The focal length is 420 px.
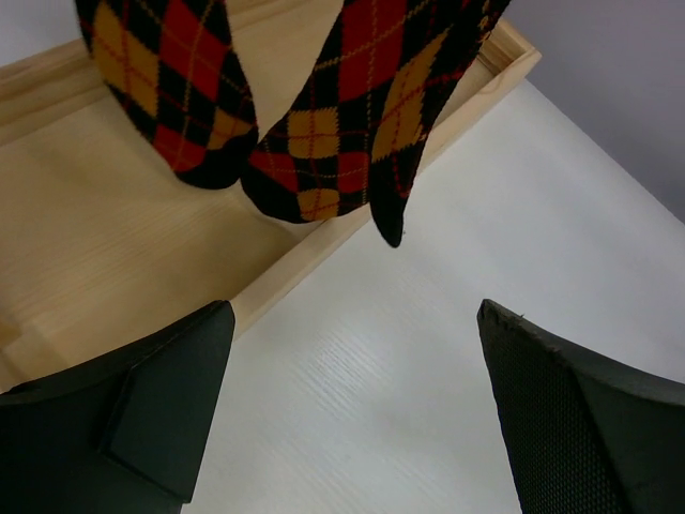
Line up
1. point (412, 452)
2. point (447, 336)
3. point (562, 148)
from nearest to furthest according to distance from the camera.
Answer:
1. point (412, 452)
2. point (447, 336)
3. point (562, 148)

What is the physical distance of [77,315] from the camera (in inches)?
10.84

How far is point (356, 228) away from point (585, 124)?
1.344 ft

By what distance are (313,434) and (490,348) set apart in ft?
0.652

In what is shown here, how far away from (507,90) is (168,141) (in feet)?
1.207

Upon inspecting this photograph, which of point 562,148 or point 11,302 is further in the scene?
point 562,148

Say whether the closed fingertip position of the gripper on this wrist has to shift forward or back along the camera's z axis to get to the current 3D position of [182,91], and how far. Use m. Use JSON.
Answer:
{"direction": "forward", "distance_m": 0.084}

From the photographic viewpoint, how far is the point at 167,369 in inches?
3.95

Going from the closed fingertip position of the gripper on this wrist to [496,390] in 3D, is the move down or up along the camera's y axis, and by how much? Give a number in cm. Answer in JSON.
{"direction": "down", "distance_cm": 2.3}

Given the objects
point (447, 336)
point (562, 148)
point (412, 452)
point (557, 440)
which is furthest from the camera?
point (562, 148)

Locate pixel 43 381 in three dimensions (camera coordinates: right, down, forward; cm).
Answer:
(-6.0, 2.4, 8.1)

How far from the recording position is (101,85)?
33.0 centimetres

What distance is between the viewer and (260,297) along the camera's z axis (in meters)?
0.271

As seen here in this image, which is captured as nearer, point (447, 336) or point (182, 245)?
point (182, 245)

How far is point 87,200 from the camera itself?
304 mm

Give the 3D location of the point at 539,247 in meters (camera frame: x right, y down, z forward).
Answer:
(0.196, -0.010, 0.426)

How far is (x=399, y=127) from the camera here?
161 mm

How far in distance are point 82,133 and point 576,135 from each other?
1.738ft

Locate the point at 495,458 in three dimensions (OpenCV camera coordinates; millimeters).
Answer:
(116, 159, 328)

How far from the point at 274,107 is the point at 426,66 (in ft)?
0.877

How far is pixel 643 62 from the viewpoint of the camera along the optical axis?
48.1 cm

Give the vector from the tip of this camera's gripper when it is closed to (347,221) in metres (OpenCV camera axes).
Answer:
(-0.002, -0.046, 0.164)

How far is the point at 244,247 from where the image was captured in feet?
1.075

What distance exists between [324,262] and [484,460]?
0.201 m

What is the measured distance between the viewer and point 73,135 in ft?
1.046

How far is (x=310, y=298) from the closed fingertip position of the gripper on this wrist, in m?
0.186

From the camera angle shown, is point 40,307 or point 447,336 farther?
point 447,336
